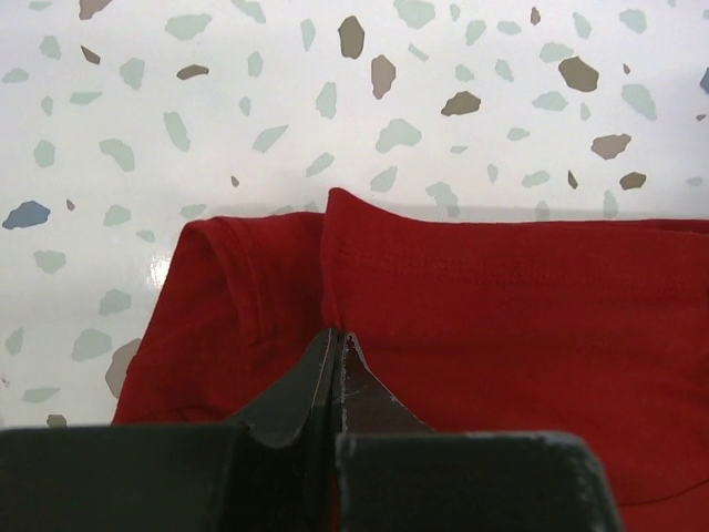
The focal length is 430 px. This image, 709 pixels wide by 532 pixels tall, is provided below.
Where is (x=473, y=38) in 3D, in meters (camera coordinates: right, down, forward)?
(0.054, -0.111, 0.206)

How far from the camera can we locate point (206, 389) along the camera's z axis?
182mm

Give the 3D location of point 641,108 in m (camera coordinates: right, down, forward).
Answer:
(0.139, -0.080, 0.212)

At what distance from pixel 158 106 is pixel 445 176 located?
0.135m

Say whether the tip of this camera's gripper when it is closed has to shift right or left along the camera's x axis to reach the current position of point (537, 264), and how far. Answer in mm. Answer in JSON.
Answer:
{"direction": "right", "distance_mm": 85}

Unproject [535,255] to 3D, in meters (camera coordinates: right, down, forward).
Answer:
(0.076, -0.006, 0.189)

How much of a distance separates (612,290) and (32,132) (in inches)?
10.47

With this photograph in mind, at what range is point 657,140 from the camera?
212 mm

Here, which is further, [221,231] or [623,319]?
[623,319]

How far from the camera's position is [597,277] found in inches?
7.50

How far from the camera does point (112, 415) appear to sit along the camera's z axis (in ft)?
0.612

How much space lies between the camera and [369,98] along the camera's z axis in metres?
0.201

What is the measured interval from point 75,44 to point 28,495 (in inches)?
8.86

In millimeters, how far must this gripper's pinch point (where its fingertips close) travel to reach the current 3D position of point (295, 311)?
33

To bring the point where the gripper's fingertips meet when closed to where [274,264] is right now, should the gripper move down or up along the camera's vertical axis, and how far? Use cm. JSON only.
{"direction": "up", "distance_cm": 2.6}

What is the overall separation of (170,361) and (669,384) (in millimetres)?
220

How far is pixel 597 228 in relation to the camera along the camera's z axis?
19.7 cm

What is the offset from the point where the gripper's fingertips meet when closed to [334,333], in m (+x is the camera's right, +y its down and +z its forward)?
(-0.001, -0.004, -0.008)

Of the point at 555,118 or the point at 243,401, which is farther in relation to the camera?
the point at 555,118

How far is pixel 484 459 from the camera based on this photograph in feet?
0.105

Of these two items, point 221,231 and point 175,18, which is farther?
point 175,18

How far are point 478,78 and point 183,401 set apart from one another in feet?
0.651

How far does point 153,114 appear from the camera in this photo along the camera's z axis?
0.193 meters

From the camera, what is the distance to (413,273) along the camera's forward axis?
180 millimetres

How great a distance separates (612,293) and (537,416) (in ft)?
0.209
